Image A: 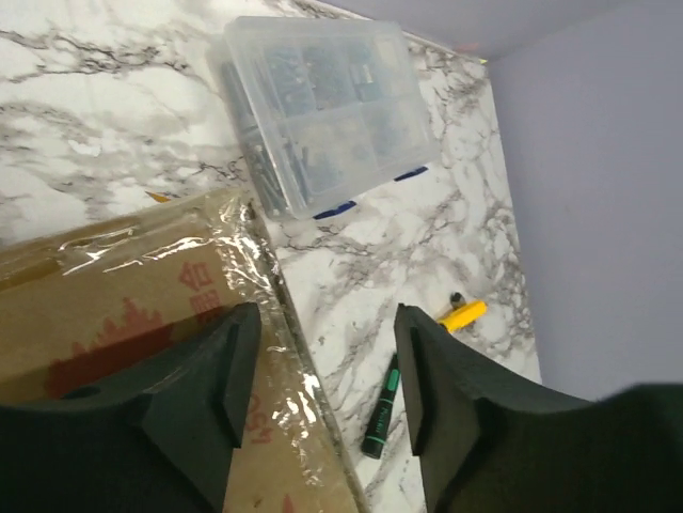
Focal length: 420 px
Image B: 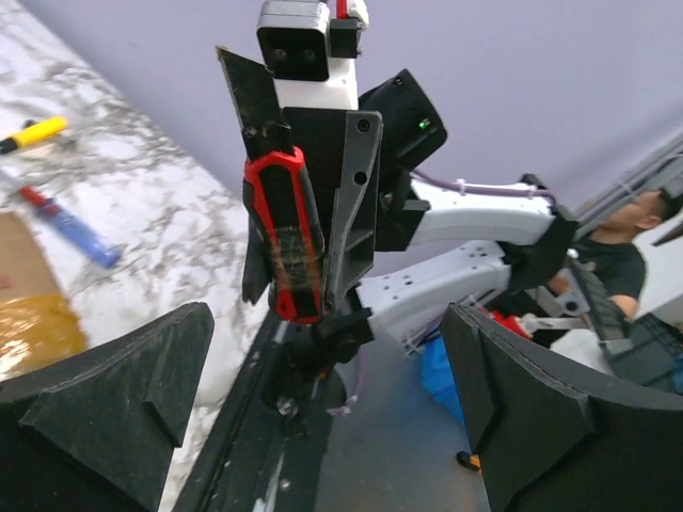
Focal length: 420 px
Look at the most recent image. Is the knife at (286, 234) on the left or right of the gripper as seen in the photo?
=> left
